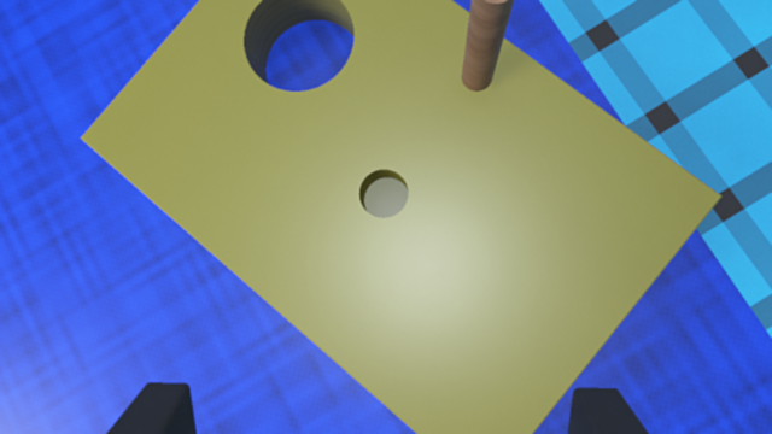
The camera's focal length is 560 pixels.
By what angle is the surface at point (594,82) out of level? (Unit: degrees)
4

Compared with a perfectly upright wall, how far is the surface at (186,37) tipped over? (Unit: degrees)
90

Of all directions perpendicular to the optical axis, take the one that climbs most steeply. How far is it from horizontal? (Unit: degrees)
9

